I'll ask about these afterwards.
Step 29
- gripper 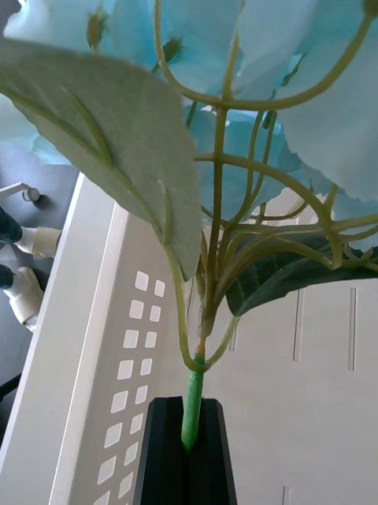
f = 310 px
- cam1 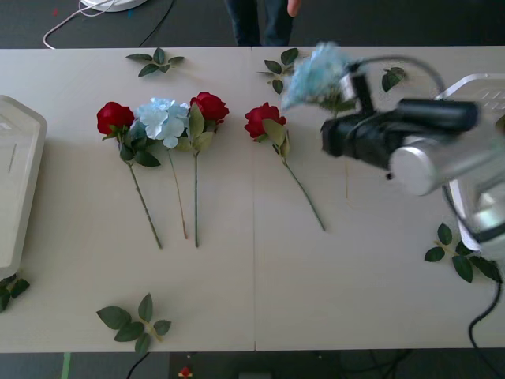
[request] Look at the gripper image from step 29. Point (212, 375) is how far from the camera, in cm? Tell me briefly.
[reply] Measured from the camera, point (212, 375) is 30.0 cm away.
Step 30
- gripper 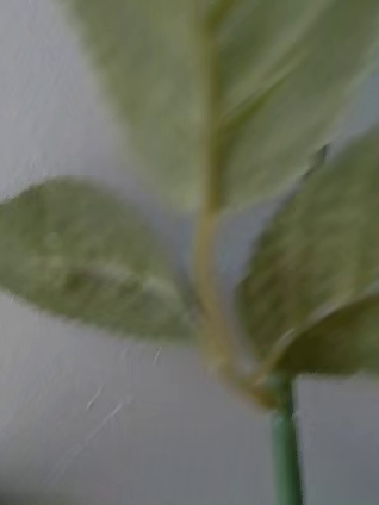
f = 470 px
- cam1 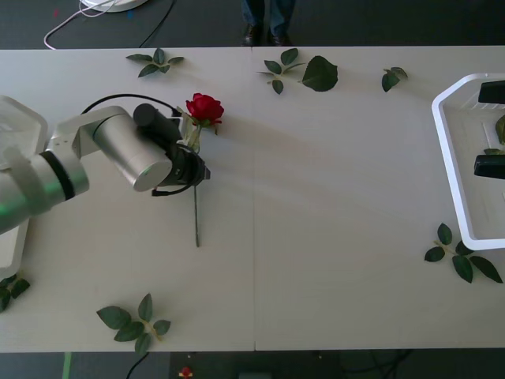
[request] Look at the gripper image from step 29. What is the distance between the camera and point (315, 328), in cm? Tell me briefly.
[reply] Point (315, 328) lies at roughly 28.8 cm from the camera.
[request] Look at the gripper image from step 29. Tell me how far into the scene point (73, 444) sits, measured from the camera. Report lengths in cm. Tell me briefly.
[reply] The image puts point (73, 444) at a depth of 21.3 cm.
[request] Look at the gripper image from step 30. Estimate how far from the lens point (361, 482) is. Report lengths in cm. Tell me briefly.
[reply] The camera sees point (361, 482) at a depth of 10.9 cm.
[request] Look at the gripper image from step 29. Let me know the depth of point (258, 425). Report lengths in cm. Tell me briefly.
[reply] Point (258, 425) sits 27.9 cm from the camera.
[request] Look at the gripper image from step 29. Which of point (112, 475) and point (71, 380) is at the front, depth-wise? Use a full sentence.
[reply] Point (112, 475) and point (71, 380) differ in depth, and the closer of them is point (112, 475).
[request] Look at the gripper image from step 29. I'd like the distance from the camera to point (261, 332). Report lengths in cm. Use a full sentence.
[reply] Seen from the camera, point (261, 332) lies at a depth of 30.0 cm.
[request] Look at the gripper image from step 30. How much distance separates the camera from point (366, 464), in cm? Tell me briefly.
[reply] The depth at point (366, 464) is 10.9 cm.
